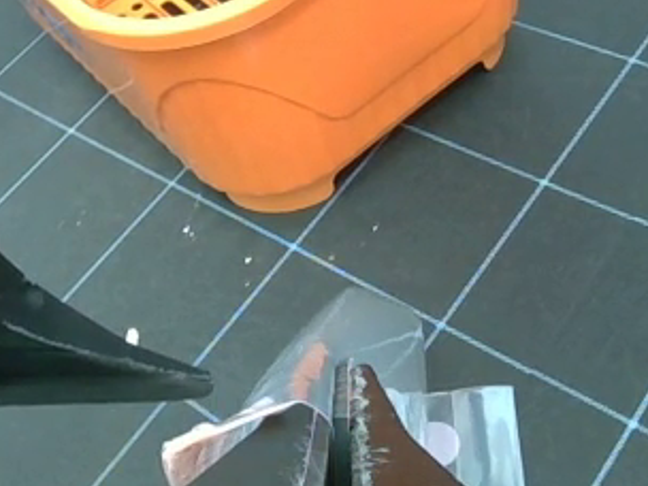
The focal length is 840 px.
[INFO] nearer item, the spot at pixel (18, 241) vs the spot at pixel (148, 420): The spot at pixel (148, 420).
[INFO] less depth (the spot at pixel (246, 35) vs the spot at pixel (128, 99)): The spot at pixel (246, 35).
[INFO] 3D dist the spot at pixel (190, 265) to the spot at pixel (18, 241): 5.1in.
